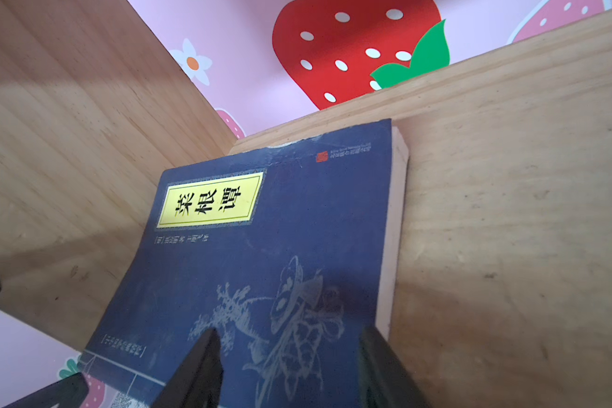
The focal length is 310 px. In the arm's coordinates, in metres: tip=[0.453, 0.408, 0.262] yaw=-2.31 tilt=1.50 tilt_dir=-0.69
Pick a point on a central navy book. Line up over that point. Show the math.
Central navy book: at (268, 252)
Spot straight below the gripper: (319, 377)
Gap right in the picture ≈ -0.018 m
Gap up in the picture ≈ 0.054 m
Picture right, in the arm's axes = (cos(yaw), sin(yaw)) = (cos(-2.31), sin(-2.31)) = (-0.674, -0.739)
Picture up, in the arm's axes = (-sin(yaw), cos(yaw)) = (0.739, -0.674)
Move = gap right × picture right + gap up × picture up = -0.018 × (-0.674, -0.739) + 0.054 × (0.739, -0.674) = (0.052, -0.023) m
New position = tip + move = (0.453, 0.408) + (0.052, -0.023) = (0.505, 0.385) m
Distance to move = √(0.052² + (-0.023)²) = 0.057 m
Lined up already (within 0.02 m)? 0.057 ≥ 0.02, so no
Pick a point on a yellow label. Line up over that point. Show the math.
Yellow label: at (215, 201)
Spot straight below the gripper: (319, 377)
Gap right in the picture ≈ -0.052 m
Gap up in the picture ≈ 0.103 m
Picture right, in the arm's axes = (cos(yaw), sin(yaw)) = (cos(-2.31), sin(-2.31)) = (-0.674, -0.739)
Picture up, in the arm's axes = (-sin(yaw), cos(yaw)) = (0.739, -0.674)
Move = gap right × picture right + gap up × picture up = -0.052 × (-0.674, -0.739) + 0.103 × (0.739, -0.674) = (0.111, -0.031) m
New position = tip + move = (0.453, 0.408) + (0.111, -0.031) = (0.564, 0.377) m
Distance to move = √(0.111² + (-0.031)²) = 0.115 m
Lined up already (within 0.02 m)? 0.115 ≥ 0.02, so no
